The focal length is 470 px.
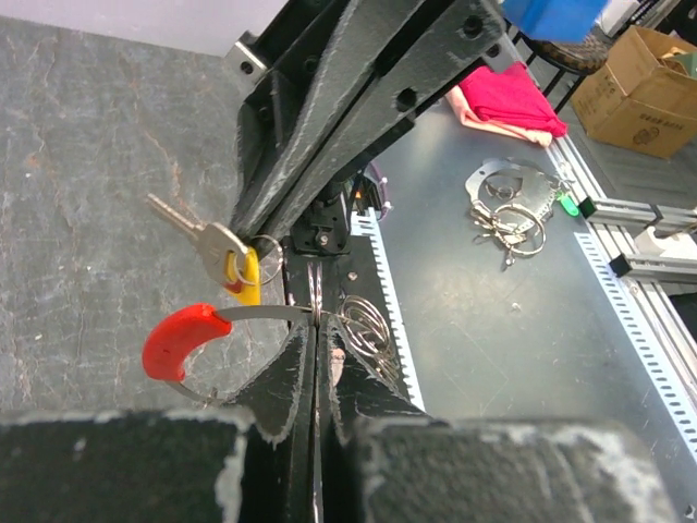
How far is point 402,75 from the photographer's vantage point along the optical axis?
0.550 feet

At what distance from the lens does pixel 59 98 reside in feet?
1.797

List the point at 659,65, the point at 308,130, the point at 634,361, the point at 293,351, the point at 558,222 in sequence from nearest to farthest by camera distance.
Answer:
the point at 293,351
the point at 308,130
the point at 634,361
the point at 558,222
the point at 659,65

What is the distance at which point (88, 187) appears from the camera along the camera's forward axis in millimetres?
490

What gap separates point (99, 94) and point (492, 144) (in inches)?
23.86

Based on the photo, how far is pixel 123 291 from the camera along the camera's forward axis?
0.438 m

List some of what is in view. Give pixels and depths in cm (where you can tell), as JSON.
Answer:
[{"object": "keyring", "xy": [268, 314]}, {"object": "key", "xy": [230, 256], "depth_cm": 15.7}]

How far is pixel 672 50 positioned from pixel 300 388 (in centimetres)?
337.1

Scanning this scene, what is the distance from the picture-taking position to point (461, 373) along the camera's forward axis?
0.518 meters

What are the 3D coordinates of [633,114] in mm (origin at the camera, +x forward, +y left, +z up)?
(2679, -1574, 812)

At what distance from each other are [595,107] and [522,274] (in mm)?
2619

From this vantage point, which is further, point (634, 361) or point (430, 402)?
point (634, 361)

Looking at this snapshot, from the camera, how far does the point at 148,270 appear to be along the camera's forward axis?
0.460 meters

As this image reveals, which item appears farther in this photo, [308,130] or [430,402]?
[430,402]

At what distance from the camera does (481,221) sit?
678 millimetres

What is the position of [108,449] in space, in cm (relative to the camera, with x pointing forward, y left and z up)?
(3.1, 1.7, -1.3)

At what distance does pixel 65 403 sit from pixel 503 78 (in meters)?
0.868

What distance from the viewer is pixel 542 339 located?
0.589 m
